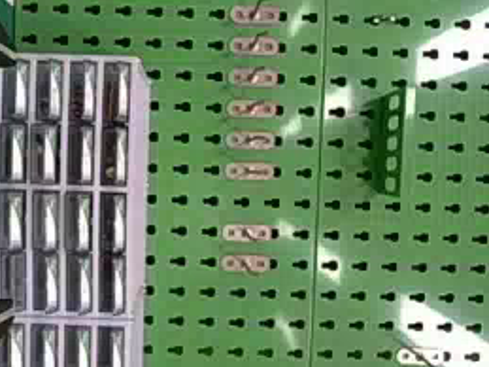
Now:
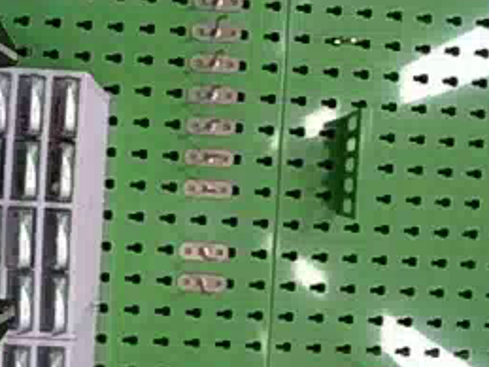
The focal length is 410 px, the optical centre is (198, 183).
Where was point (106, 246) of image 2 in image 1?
[151, 230]
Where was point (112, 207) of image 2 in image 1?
[156, 191]
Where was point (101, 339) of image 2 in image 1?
[148, 321]
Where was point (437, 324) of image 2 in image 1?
[478, 300]
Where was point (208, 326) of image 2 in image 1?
[252, 305]
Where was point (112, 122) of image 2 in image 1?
[154, 107]
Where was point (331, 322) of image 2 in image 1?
[373, 299]
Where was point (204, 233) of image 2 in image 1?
[247, 215]
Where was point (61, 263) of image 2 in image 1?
[118, 246]
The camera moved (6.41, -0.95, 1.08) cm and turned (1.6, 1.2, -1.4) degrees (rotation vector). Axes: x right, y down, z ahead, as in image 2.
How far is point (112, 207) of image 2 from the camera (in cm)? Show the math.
Same point in image 1: (156, 191)
Lens distortion: small
Without the rotation = (156, 191) rotated by (-1.6, -1.2, 1.4) degrees = (147, 201)
Parallax in x = 147 − 112 = 35 px
Pixels from centre = 147 − 198 = -51 px
Depth = (focal length × move right − pixels from centre × move ahead) / parallax = (410 × 6.41 − (-51) × 1.08) / 35 = (2628.1 − (-55.08)) / 35 = 2683.18 / 35 = 76.7 cm
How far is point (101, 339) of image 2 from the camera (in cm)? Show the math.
Same point in image 1: (148, 321)
Lens distortion: small
Without the rotation = (148, 321) rotated by (-1.6, -1.2, 1.4) degrees = (135, 333)
Parallax in x = 135 − 101 = 34 px
Pixels from centre = 135 − 198 = -63 px
Depth = (focal length × move right − pixels from centre × move ahead) / parallax = (410 × 6.41 − (-63) × 1.08) / 34 = (2628.1 − (-68.04)) / 34 = 2696.14 / 34 = 79.3 cm
